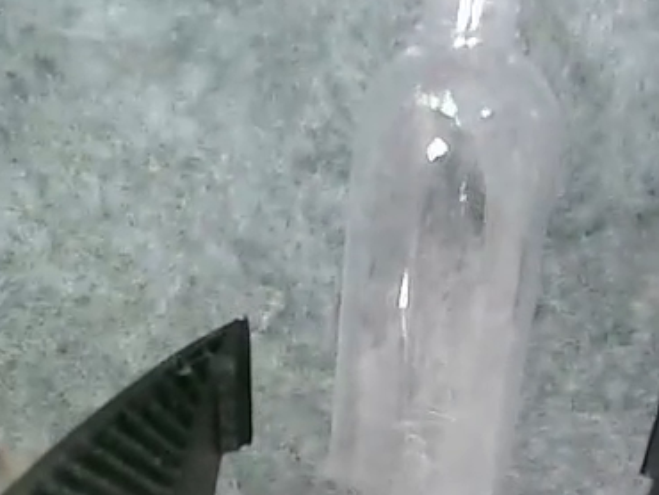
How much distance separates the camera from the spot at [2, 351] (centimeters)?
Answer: 19.5
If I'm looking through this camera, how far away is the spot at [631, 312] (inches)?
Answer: 8.0
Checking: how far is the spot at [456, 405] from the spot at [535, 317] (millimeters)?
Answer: 30
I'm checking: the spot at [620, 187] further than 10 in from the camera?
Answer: No.
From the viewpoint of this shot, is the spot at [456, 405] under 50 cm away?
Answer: Yes.
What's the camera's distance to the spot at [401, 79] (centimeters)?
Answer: 18.0
